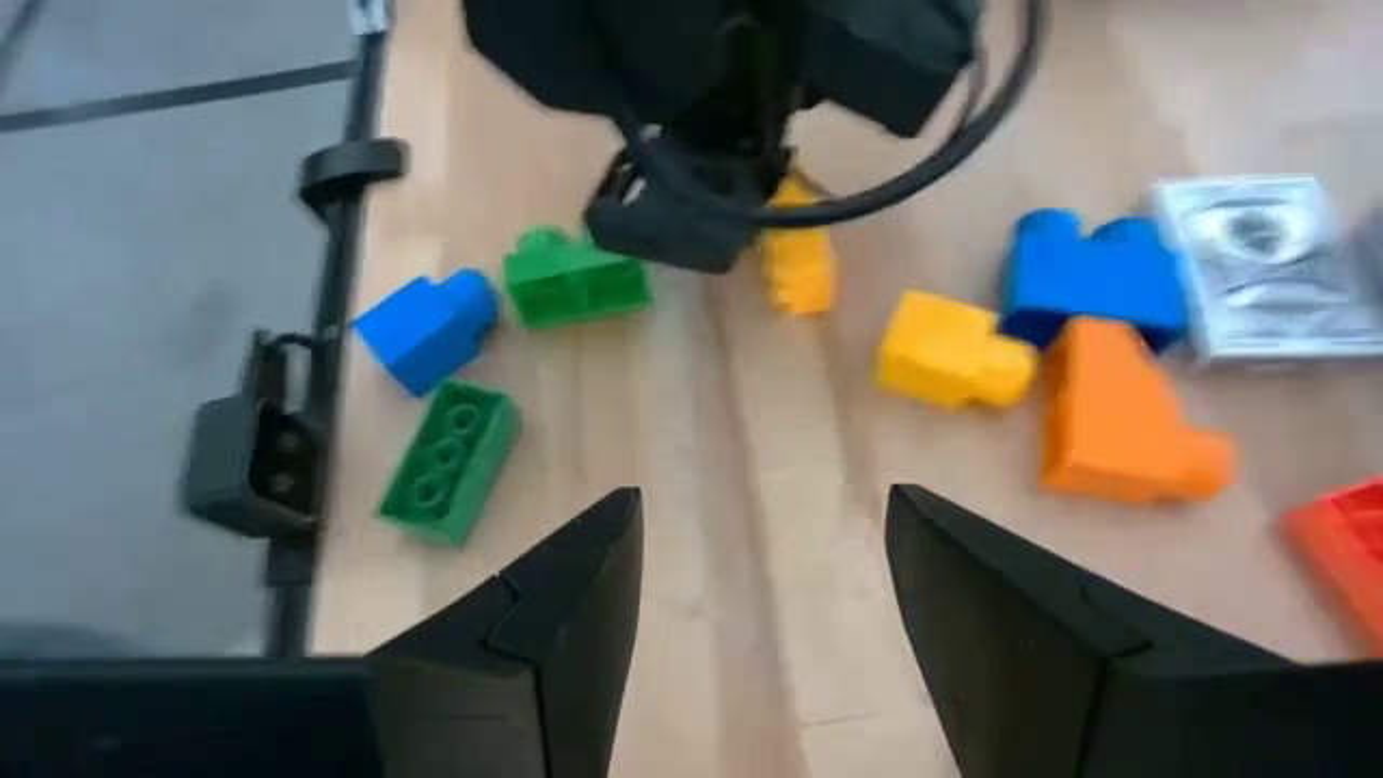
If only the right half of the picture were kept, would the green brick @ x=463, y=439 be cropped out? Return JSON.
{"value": "yes"}
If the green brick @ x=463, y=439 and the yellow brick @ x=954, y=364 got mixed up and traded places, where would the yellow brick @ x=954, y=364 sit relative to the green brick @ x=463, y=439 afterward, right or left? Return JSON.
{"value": "left"}
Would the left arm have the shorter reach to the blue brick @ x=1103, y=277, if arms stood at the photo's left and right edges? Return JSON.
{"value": "no"}
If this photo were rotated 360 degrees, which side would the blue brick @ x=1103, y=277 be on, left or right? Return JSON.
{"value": "right"}
